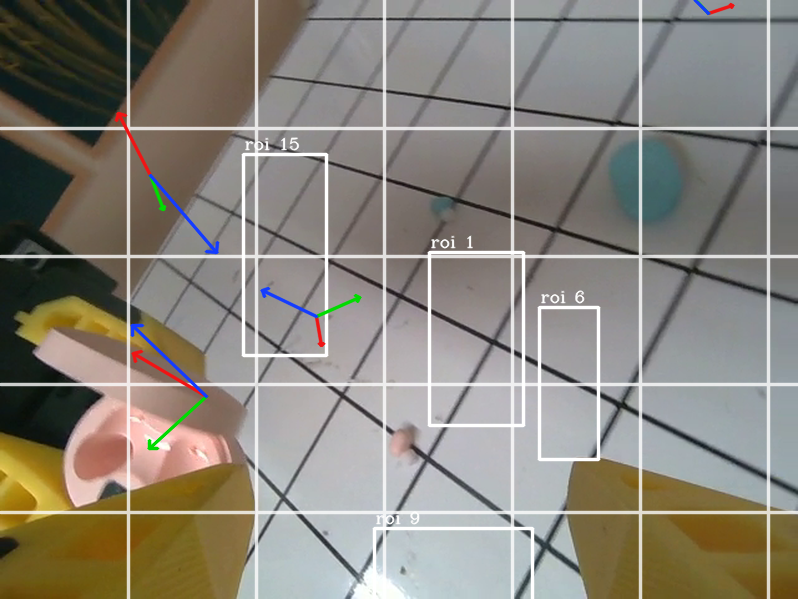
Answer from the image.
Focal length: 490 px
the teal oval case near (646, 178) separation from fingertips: 12 inches.
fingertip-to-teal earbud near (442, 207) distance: 14 inches.
